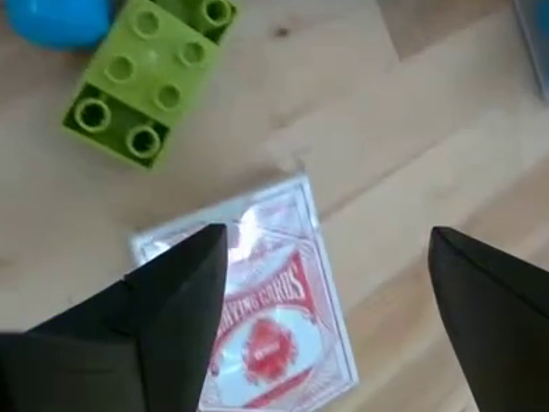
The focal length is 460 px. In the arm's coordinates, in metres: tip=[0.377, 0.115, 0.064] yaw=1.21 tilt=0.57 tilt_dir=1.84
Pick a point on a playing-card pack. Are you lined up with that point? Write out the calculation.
Playing-card pack: pixel (252, 297)
Where the gripper would land: (228, 210)
Error right in the picture ~ 0.009 m
Error up in the picture ~ -0.035 m
Picture right, in the arm's axes = (cos(yaw), sin(yaw)) = (cos(1.21), sin(1.21)) = (0.353, 0.936)
Picture up, in the arm's axes = (-sin(yaw), cos(yaw)) = (-0.936, 0.353)
Move = error right * picture right + error up * picture up = 0.009 * (0.353, 0.936) + (-0.035) * (-0.936, 0.353) = (0.036, -0.004) m
Target = tip + move = (0.377, 0.115) + (0.036, -0.004) = (0.413, 0.111) m
Length of the move = sqrt(0.036**2 + (-0.004)**2) = 0.036 m
Lined up (within 0.02 m)? 0.036 >= 0.02, so no
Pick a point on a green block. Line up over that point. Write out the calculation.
Green block: pixel (149, 58)
Where the gripper would land: (228, 210)
Error right in the picture ~ -0.032 m
Error up in the picture ~ 0.051 m
Picture right, in the arm's axes = (cos(yaw), sin(yaw)) = (cos(1.21), sin(1.21)) = (0.353, 0.936)
Picture up, in the arm's axes = (-sin(yaw), cos(yaw)) = (-0.936, 0.353)
Move = error right * picture right + error up * picture up = -0.032 * (0.353, 0.936) + 0.051 * (-0.936, 0.353) = (-0.059, -0.012) m
Target = tip + move = (0.377, 0.115) + (-0.059, -0.012) = (0.318, 0.103) m
Length of the move = sqrt((-0.059)**2 + (-0.012)**2) = 0.060 m
Lined up before moving (within 0.02 m)? 0.060 >= 0.02, so no
